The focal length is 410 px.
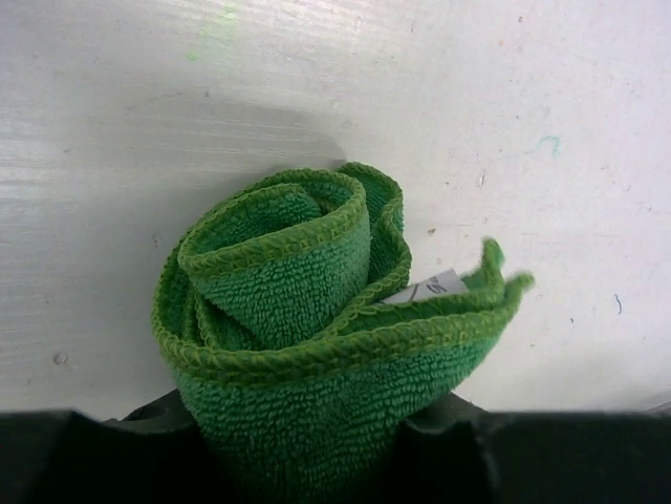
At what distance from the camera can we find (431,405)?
0.239 ft

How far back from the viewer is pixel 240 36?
10.6 cm

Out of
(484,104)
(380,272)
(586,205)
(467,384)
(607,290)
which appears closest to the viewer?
(380,272)

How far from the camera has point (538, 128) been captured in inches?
6.53

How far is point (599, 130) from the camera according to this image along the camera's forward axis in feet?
0.60

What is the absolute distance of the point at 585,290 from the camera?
9.39 inches

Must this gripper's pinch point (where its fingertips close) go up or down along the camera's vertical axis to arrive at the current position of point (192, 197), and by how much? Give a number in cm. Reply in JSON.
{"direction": "up", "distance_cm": 4.1}

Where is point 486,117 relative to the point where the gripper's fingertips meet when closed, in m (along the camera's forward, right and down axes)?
(0.004, 0.062, -0.076)

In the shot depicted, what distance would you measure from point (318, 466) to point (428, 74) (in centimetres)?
12.0

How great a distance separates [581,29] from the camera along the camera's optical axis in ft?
0.50

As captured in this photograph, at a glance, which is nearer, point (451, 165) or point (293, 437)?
point (293, 437)

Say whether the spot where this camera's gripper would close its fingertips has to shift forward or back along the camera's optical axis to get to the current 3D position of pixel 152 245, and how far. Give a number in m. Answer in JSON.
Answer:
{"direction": "back", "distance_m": 0.029}

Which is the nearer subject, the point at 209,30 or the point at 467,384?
the point at 209,30

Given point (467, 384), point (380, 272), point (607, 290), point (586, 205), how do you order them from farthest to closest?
point (607, 290)
point (467, 384)
point (586, 205)
point (380, 272)

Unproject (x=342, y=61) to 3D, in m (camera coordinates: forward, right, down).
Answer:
(0.120, 0.000, -0.057)

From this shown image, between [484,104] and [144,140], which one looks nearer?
[144,140]

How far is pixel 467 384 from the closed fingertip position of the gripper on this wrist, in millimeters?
120

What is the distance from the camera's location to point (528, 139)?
167 mm

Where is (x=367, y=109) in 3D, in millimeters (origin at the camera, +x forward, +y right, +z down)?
(130, 8, -46)

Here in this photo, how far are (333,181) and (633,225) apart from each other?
0.686ft

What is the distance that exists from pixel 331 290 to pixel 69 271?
0.08 m

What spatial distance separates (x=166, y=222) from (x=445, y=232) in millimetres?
106

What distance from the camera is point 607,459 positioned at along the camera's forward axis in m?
0.03

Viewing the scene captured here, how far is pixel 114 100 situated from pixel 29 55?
0.058 feet

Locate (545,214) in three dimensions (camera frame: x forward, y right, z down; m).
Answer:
(0.192, 0.096, -0.019)

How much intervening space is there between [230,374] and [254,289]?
0.062 ft

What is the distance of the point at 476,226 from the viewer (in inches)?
6.89
